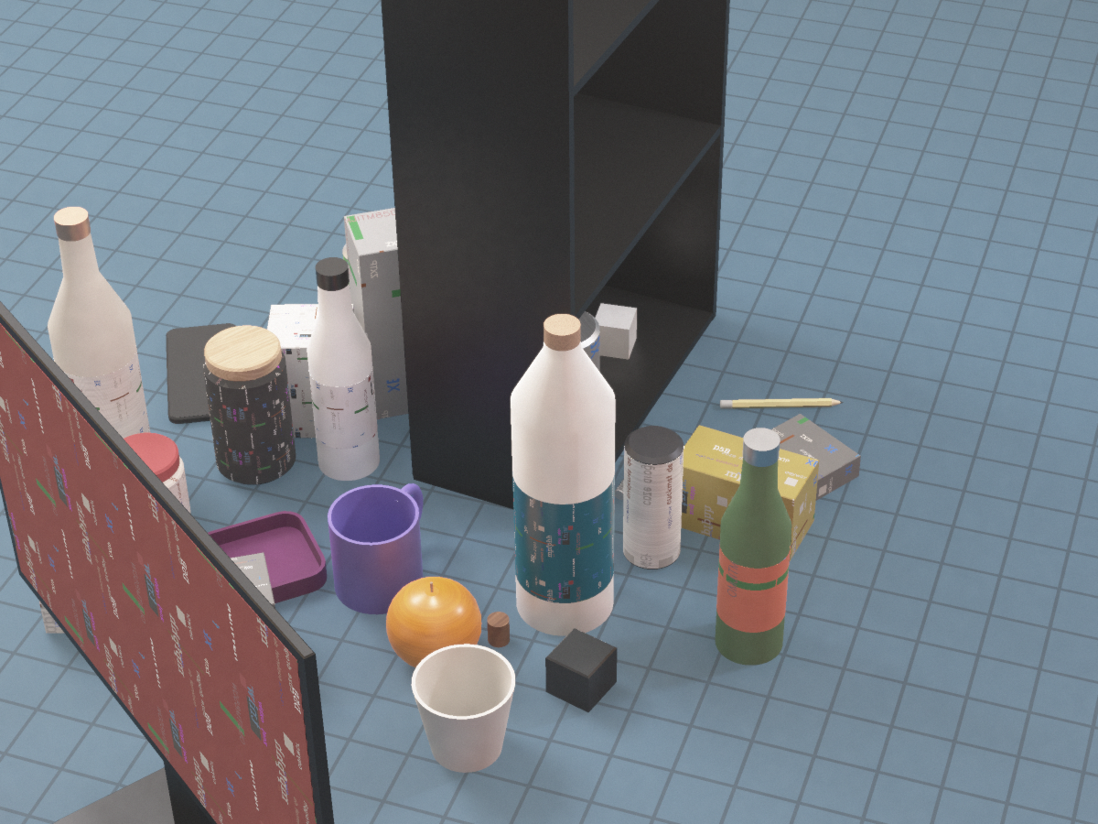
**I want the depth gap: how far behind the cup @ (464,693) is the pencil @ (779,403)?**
Around 0.34 m deeper.

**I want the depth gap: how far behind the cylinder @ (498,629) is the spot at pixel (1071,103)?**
Around 0.73 m deeper.

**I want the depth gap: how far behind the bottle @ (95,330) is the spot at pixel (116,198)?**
Around 0.53 m deeper.

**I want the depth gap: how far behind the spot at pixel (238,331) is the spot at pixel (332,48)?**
Around 0.71 m deeper.

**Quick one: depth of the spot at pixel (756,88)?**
Approximately 2.69 m.

